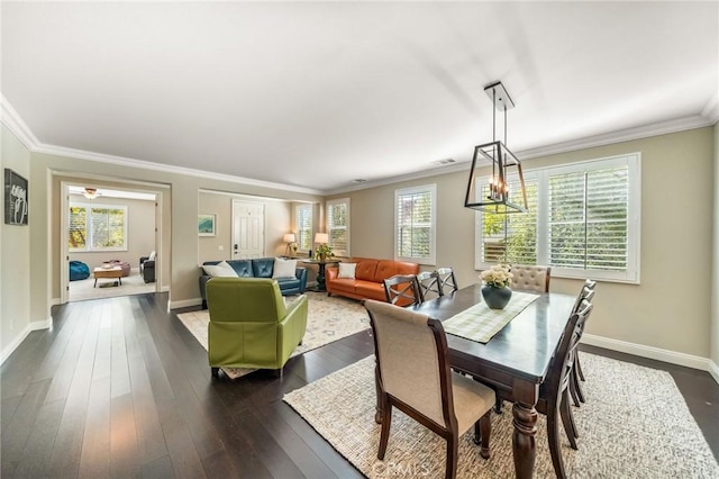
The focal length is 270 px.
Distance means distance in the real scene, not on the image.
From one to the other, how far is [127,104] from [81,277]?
8.02m

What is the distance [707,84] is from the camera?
7.05 ft

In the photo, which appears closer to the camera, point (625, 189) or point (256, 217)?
point (625, 189)

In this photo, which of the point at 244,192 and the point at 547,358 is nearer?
the point at 547,358

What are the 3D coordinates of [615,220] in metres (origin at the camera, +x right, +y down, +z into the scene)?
(3.03, -0.22, 3.16)

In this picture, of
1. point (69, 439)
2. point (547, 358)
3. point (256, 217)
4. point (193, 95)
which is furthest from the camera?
point (256, 217)

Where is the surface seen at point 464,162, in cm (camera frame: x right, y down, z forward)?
(173, -127, 439)

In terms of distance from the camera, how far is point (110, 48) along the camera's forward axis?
1755 millimetres

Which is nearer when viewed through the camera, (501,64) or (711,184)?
(501,64)

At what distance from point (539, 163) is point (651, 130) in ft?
3.46

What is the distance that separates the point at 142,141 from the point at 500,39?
161 inches

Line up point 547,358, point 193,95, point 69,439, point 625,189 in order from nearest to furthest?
point 547,358
point 69,439
point 193,95
point 625,189

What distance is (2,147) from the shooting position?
274 centimetres

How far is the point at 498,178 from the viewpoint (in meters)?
2.27

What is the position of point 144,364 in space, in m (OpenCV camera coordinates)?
(-2.24, 1.30, 2.77)

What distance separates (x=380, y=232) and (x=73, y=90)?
4.71 meters

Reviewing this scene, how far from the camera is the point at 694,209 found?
2770 mm

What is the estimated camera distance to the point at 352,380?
2482mm

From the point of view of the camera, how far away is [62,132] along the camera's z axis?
125 inches

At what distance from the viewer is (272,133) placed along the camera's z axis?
125 inches

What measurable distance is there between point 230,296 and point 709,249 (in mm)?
4756

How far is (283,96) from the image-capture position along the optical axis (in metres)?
2.35

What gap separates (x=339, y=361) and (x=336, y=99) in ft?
8.61
